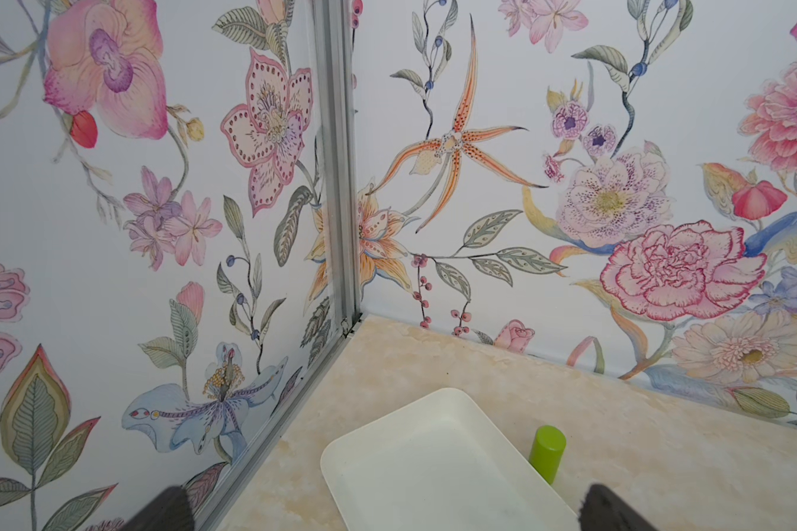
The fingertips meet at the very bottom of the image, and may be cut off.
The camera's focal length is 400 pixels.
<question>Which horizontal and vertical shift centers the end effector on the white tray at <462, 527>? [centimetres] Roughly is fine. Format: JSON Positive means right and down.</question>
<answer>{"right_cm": 7, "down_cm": 29}</answer>
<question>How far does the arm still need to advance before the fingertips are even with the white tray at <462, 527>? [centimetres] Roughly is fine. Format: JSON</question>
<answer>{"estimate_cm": 19}</answer>
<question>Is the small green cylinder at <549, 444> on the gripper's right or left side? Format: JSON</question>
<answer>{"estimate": "right"}</answer>
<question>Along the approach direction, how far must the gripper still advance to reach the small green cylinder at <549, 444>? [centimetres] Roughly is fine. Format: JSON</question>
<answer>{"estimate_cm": 23}</answer>
